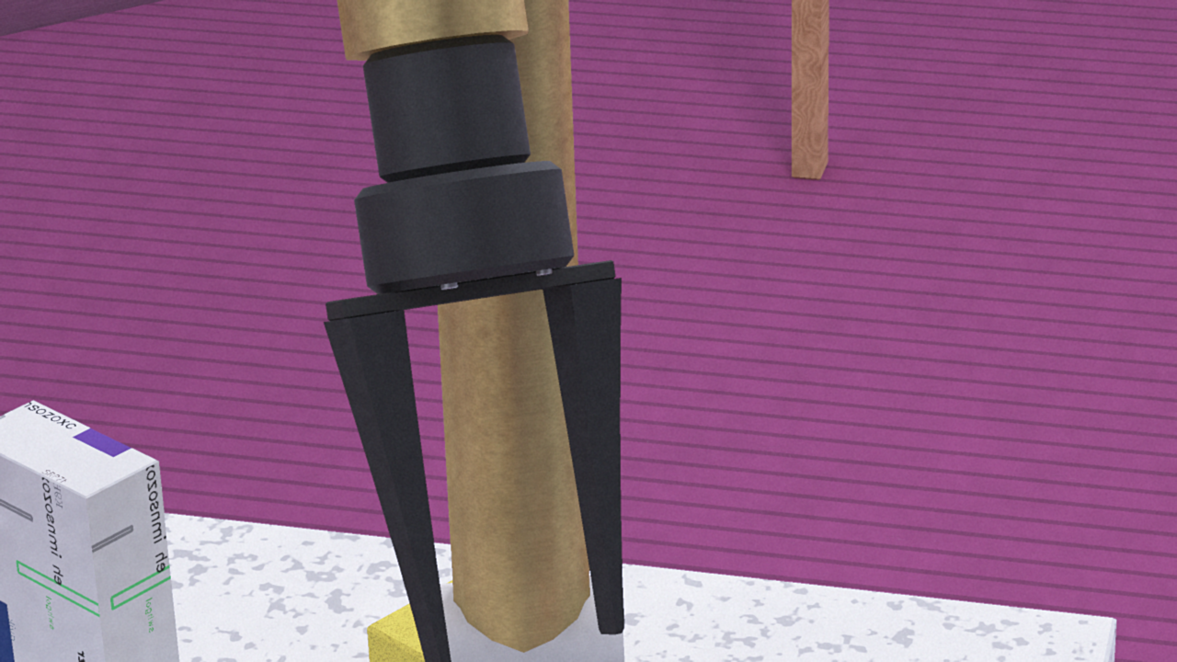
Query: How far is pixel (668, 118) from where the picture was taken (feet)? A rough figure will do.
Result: roughly 15 ft
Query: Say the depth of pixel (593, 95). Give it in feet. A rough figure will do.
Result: roughly 15 ft
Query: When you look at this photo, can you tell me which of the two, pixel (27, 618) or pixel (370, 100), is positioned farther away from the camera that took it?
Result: pixel (27, 618)
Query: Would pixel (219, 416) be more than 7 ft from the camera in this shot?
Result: yes
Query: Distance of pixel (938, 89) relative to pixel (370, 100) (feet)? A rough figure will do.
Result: roughly 12 ft
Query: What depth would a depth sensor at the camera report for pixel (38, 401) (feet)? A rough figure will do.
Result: roughly 12 ft
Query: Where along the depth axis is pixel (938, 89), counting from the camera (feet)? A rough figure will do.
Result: roughly 15 ft
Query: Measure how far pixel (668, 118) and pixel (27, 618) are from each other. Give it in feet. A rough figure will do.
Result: roughly 10 ft
